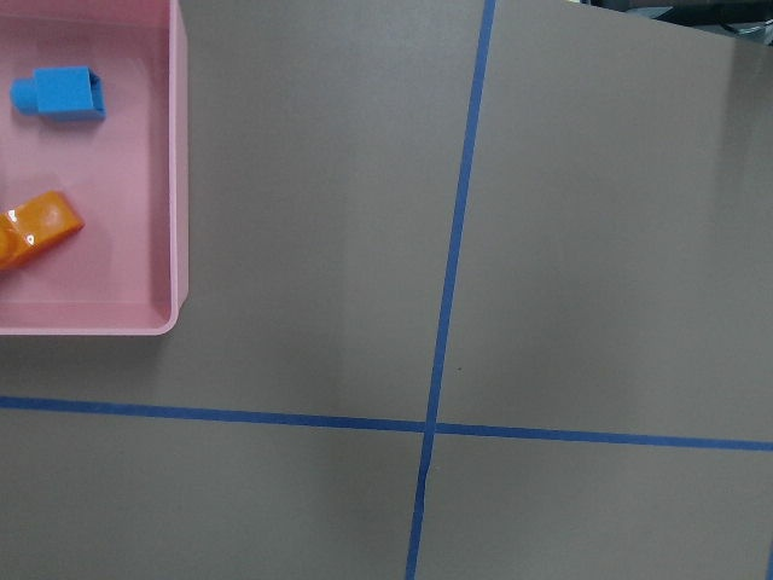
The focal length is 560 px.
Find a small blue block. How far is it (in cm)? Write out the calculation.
Location: (65, 93)
Opposite edges: (58, 68), (58, 120)
Apparent size = 120 − 68 = 52 px
Real size ≈ 3.7 cm
Distance = focal length × real size ÷ apparent size = 560 × 3.7 ÷ 52 = 39.8 cm
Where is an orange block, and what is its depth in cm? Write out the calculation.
Location: (41, 222)
Opposite edges: (20, 206), (44, 249)
Apparent size = √((44 − 20)² + (249 − 206)²) = 49 px
Real size ≈ 3.5 cm
Distance = focal length × real size ÷ apparent size = 560 × 3.5 ÷ 49 = 40.0 cm
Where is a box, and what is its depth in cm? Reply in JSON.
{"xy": [116, 278], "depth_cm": 45.3}
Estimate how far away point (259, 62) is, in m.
0.461
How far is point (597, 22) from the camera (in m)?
0.512
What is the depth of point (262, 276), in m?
0.475
